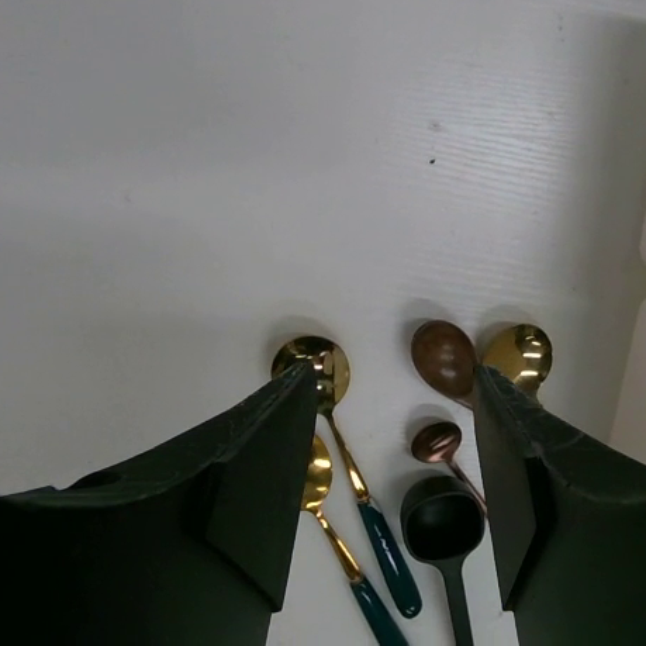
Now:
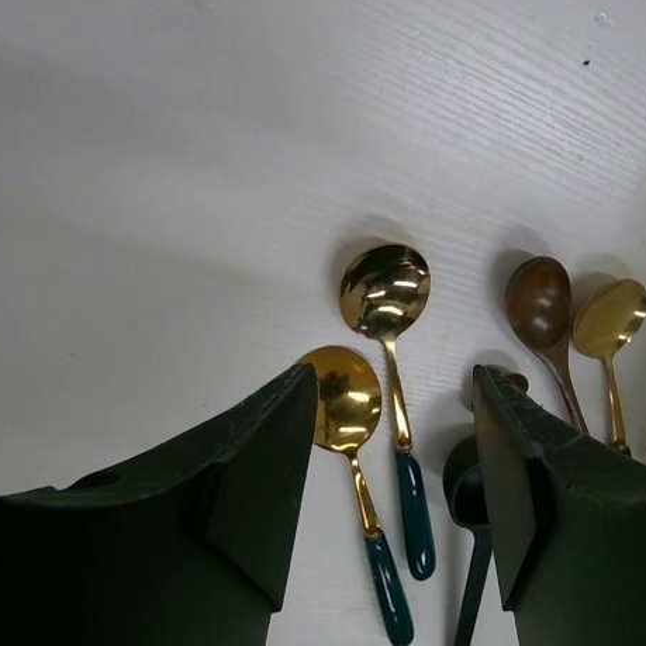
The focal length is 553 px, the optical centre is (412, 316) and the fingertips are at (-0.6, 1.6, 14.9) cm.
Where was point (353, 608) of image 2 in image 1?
out of view
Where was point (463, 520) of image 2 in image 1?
[426, 556]
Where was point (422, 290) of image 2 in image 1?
[345, 366]
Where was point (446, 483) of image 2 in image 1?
[403, 527]
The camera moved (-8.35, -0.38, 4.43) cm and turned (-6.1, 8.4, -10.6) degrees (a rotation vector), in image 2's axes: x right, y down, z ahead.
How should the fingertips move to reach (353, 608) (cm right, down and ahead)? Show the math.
Same point in image 1: out of view, so can't triangulate
Depth by eye ≈ 29.6 cm
Right of the camera ≈ -3.2 cm
Down from the camera ≈ 15.8 cm
Offset = (right, down, depth) - fingertips = (-3.2, 15.8, 29.6) - (-0.6, 1.6, 14.9) = (-2.6, 14.2, 14.7) cm
Would closing now pinch that exact spot? no
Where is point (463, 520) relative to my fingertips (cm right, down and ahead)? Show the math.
Same point in image 1: (426, 556)
Lens distortion: small
Corrected for the turn = (426, 556) rotated by (6.1, -8.4, 10.6) degrees = (308, 483)
Shift in x = 308 - 463 = -155 px
Pixels from centre = 308 - 412 = -104 px
Depth = (focal length * move right - pixels from centre * move ahead) / shift = (553 * (-8.35) - (-104) * 4.43) / (-155) = (-4617.55 - (-460.72)) / (-155) = -4156.83 / (-155) = 26.8 cm
Right of the camera = (x - centre x) * depth / focal length = (463 - 412) * 26.8 / 553 = 2.5 cm
Down from the camera = (y - centre y) * depth / focal length = (520 - 316) * 26.8 / 553 = 9.9 cm
Offset = (right, down, depth) - fingertips = (2.5, 9.9, 26.8) - (-0.6, 1.6, 14.9) = (3.1, 8.3, 11.9) cm
Would closing now pinch that exact spot? no
